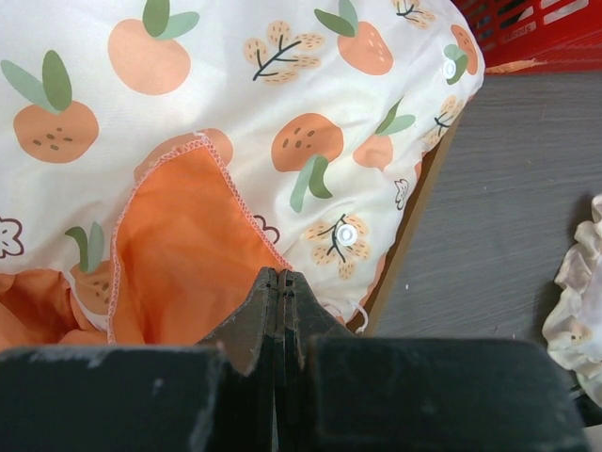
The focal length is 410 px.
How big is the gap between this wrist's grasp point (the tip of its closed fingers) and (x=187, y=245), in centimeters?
5.5

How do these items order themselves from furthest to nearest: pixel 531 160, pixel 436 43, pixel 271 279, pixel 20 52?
pixel 531 160, pixel 436 43, pixel 20 52, pixel 271 279

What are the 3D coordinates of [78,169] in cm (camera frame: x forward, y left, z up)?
(18.8, 10.5, 2.7)

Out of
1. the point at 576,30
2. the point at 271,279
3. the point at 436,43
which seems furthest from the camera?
the point at 576,30

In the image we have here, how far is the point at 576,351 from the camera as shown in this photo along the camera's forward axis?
531 millimetres

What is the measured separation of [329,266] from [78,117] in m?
0.142

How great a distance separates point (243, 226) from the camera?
17.8cm

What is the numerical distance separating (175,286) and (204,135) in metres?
0.074

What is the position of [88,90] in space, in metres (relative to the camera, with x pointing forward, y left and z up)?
(0.184, 0.098, 0.063)

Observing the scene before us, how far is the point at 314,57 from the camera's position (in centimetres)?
22.3

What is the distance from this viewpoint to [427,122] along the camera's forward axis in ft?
0.863

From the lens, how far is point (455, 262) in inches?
19.35

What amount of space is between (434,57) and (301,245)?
0.486 feet

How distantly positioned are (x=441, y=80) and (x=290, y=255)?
15.2cm

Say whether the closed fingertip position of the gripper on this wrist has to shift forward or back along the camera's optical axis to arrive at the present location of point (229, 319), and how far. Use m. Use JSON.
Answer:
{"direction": "back", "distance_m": 0.054}

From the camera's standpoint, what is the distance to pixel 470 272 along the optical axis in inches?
19.72

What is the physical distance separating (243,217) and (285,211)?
0.114ft

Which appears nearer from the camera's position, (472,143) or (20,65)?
(20,65)

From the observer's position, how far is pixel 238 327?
90mm

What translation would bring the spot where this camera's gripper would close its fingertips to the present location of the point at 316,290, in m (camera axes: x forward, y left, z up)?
(0.065, -0.015, -0.015)

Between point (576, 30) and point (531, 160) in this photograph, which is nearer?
point (576, 30)

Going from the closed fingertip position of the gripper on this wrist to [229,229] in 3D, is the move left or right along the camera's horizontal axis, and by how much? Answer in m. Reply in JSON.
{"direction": "left", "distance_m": 0.024}

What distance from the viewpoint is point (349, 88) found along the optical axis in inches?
8.98

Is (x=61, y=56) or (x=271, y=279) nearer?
(x=271, y=279)

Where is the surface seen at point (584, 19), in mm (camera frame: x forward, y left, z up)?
(365, -252, 184)

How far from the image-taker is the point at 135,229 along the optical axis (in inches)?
7.29

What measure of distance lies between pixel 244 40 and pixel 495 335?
1.556 ft
